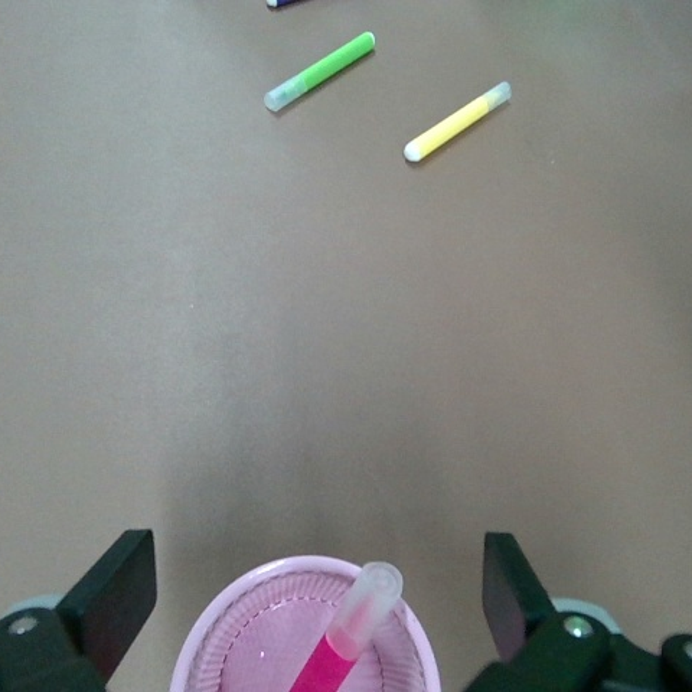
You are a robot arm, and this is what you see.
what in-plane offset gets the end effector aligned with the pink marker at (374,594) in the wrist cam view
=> Right: 1.7 centimetres, then down: 2.3 centimetres
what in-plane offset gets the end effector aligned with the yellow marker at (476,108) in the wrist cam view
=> Right: 11.4 centimetres, then up: 24.1 centimetres
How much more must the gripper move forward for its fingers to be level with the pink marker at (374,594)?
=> 2.4 centimetres
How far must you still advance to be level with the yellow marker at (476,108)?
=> 33.1 centimetres
